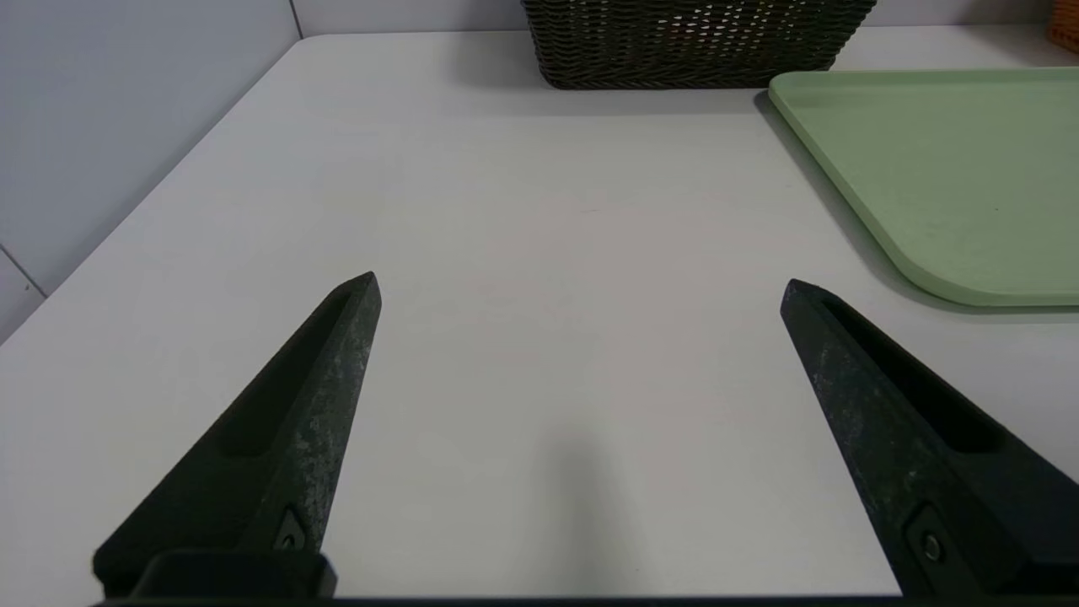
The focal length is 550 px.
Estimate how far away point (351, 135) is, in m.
0.397
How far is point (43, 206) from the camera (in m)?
0.276
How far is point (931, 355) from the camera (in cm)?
22.9
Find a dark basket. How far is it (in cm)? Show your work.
Pixel: (612, 43)
Edges: (534, 44), (844, 44)
Apparent size = 844 - 534 = 310 px
True size ~ 24.1 cm
Depth = focal length * true size / apparent size = 550 * 24.1 / 310 = 42.8 cm
